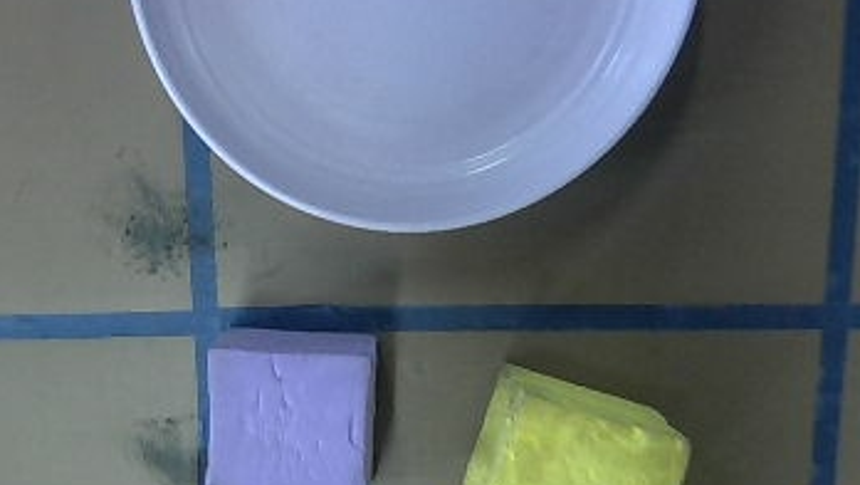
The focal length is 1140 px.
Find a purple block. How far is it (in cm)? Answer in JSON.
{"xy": [290, 389], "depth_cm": 39.1}
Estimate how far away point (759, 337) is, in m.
0.438
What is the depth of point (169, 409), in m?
0.456
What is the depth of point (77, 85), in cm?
43.3
